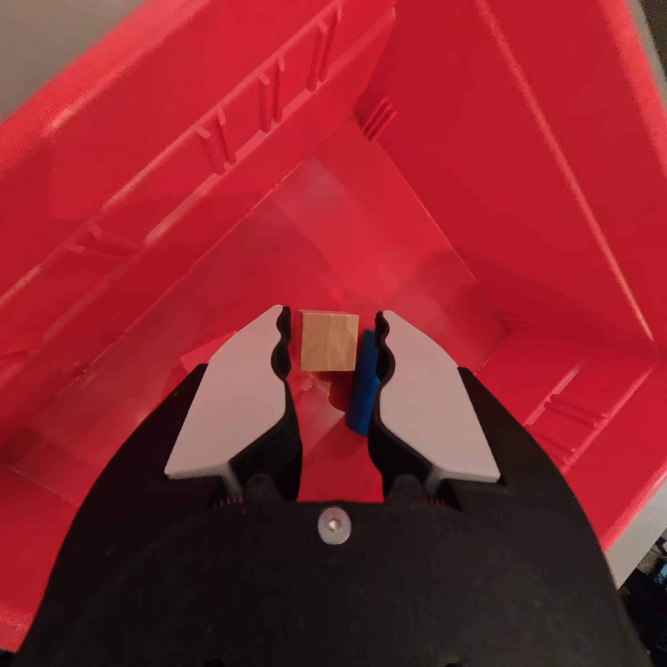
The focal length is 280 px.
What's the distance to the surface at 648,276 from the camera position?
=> Looks like 11.6 cm.
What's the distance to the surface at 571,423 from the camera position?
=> Looks like 14.7 cm.
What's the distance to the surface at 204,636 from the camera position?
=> Looks like 3.8 cm.
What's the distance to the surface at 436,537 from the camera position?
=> Looks like 4.8 cm.
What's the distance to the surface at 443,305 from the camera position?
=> Looks like 19.1 cm.
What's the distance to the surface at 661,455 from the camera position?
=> Looks like 11.8 cm.
